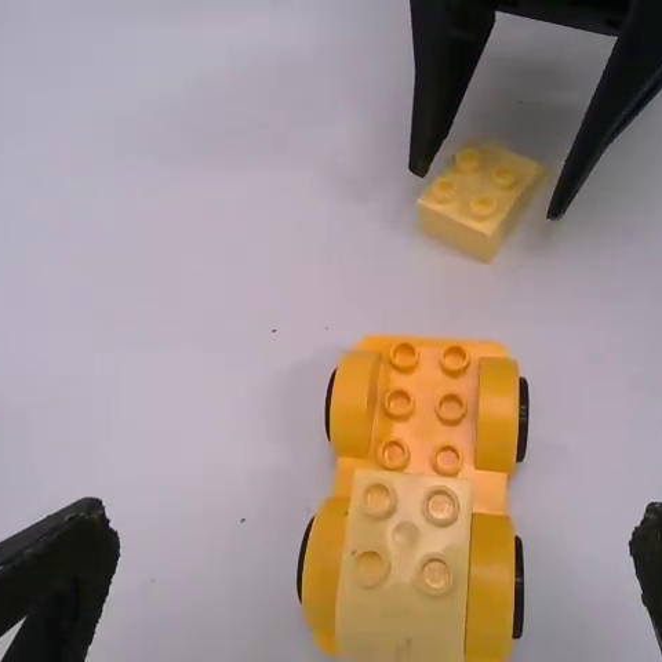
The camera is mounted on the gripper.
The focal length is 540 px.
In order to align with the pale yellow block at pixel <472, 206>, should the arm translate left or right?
My answer: right.

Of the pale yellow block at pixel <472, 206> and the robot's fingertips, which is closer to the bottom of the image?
The robot's fingertips are closer to the bottom edge than the pale yellow block at pixel <472, 206>.

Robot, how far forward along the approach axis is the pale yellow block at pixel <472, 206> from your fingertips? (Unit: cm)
The pale yellow block at pixel <472, 206>: 12.3 centimeters.

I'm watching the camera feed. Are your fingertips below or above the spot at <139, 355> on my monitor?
In the image, the fingertips are below the spot at <139, 355>.

